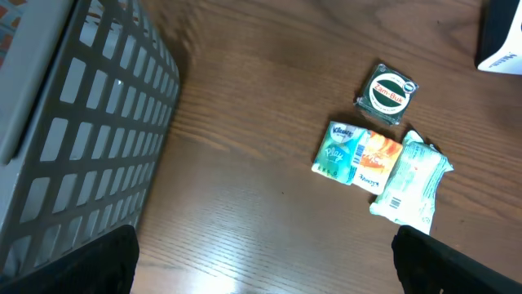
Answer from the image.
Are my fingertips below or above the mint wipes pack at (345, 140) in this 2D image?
The fingertips appear below the mint wipes pack at (345, 140) in the 2D image.
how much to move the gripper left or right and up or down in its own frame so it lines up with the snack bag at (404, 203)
To center the snack bag at (404, 203) on the tool axis, the gripper moves 0.187 m to the right and 0.148 m down.
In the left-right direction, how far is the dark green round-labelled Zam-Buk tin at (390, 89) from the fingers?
Close to 0.173 m to the right.
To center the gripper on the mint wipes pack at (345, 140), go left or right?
Pretty sure it's right.
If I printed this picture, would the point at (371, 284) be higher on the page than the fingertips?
No.
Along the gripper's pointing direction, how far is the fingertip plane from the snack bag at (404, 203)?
Around 0.209 m forward.
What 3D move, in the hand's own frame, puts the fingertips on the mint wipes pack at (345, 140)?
You'd move 0.106 m to the right, 0.070 m down and 0.241 m forward.
